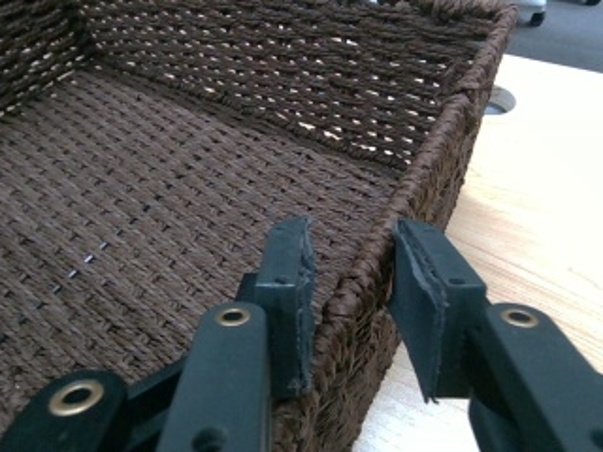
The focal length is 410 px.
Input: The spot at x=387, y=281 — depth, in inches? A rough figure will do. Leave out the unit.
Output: 4
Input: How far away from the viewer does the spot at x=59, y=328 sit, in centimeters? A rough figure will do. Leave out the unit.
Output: 23
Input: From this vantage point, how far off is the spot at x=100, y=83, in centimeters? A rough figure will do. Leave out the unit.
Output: 38
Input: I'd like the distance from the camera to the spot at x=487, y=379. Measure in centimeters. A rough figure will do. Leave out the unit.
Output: 6
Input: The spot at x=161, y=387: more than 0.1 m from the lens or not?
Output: no
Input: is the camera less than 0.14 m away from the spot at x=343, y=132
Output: no
